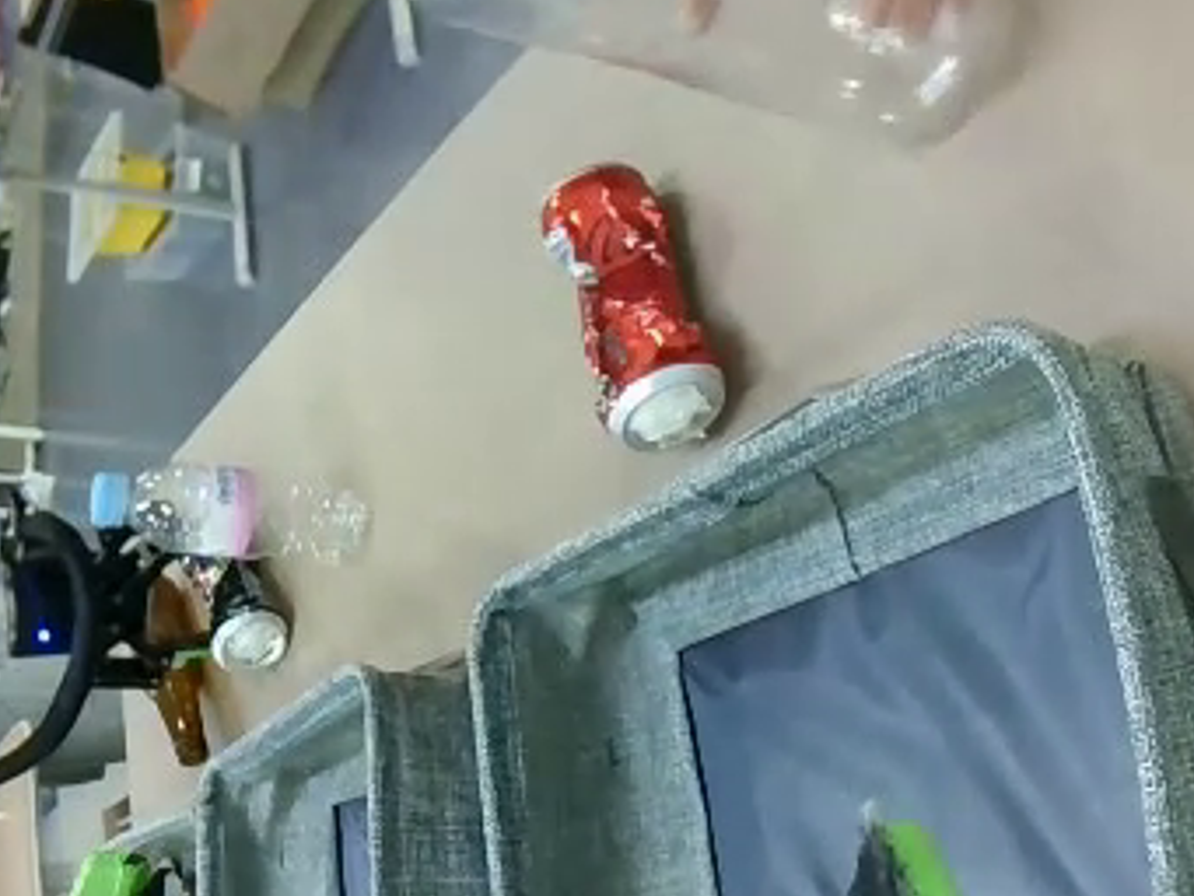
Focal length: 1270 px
<question>What's the z-distance of the Can basket @ (863, 453) from the camera? Use mm. Return JSON.</question>
<answer>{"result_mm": 393}</answer>
<question>will need to grip the red can @ (628, 306), how wide is it
Use mm. Return JSON.</question>
<answer>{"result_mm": 48}</answer>
<question>i need the depth for the red can @ (628, 306)
Use mm. Return JSON.</question>
<answer>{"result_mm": 521}</answer>
